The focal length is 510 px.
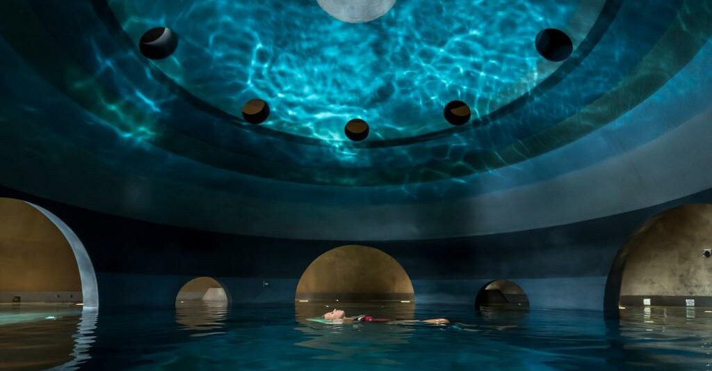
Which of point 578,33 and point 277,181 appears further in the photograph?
point 277,181

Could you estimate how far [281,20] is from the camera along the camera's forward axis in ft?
37.0

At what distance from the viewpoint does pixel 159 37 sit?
10820mm

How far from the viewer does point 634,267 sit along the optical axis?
17.8m

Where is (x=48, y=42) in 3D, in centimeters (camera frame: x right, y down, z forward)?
(-520, -241, 865)

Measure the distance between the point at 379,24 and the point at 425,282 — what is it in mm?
8493

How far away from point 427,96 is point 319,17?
3.62 meters

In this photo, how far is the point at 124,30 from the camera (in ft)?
31.5

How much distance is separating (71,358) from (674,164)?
34.3 ft

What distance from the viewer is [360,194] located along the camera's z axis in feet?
54.1

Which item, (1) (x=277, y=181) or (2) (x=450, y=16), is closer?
(2) (x=450, y=16)

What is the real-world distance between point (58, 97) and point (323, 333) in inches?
274

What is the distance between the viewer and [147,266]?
13.2 metres

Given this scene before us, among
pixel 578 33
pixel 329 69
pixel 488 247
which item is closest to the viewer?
pixel 578 33

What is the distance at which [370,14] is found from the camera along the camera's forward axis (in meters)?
11.1

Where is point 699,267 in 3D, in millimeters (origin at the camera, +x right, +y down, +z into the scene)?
(10969, 2623, 16359)

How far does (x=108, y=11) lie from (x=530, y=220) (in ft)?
37.1

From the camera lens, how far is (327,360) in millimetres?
4582

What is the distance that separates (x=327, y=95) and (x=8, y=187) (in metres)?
7.40

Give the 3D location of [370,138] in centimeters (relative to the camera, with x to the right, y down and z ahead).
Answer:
(41, -134, 1455)

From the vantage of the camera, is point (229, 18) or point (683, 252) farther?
point (683, 252)

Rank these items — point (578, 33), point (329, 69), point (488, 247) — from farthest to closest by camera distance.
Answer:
point (488, 247)
point (329, 69)
point (578, 33)

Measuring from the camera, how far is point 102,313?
33.6 ft
